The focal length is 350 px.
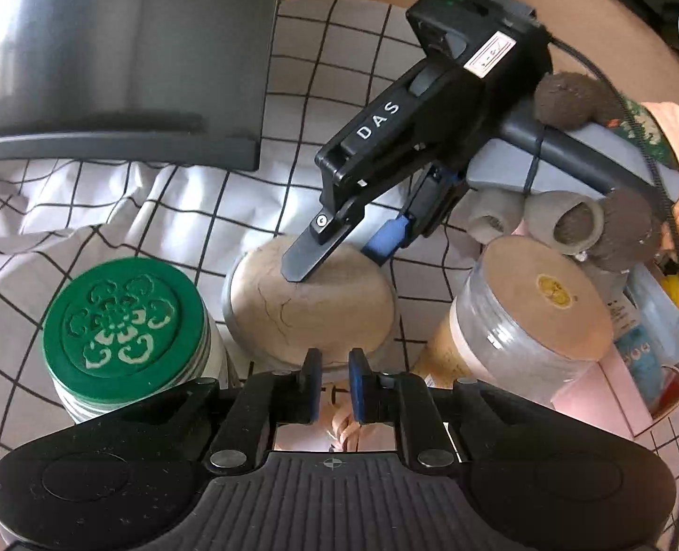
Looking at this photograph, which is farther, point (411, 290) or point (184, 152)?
point (411, 290)

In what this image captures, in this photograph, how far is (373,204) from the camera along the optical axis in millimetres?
262

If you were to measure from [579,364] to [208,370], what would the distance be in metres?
0.143

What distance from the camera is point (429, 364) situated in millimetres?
168

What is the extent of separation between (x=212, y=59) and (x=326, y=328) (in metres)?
0.149

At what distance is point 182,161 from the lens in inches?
6.61

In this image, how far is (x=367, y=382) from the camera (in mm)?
101

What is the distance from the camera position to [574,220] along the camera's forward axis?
14.3cm

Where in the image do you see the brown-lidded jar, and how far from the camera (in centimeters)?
(542, 300), 12.6 centimeters

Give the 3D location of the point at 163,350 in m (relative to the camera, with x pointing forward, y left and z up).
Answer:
(0.101, 0.057, -0.025)

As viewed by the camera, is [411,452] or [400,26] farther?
[400,26]

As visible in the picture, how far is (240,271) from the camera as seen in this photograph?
0.203m

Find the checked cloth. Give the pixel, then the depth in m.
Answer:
(152, 206), 0.222 m

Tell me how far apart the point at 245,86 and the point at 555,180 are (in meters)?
0.163

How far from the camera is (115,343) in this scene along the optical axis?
98 mm

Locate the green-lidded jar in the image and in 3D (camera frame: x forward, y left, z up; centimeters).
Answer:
(119, 323), at (10.3, 7.6, -1.7)

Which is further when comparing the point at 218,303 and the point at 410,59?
the point at 410,59

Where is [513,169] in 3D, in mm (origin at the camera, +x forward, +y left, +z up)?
(164, -93, 56)

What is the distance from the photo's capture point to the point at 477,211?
0.188 m

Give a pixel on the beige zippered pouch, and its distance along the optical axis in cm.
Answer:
(312, 304), 18.7 cm

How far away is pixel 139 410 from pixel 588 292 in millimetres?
181
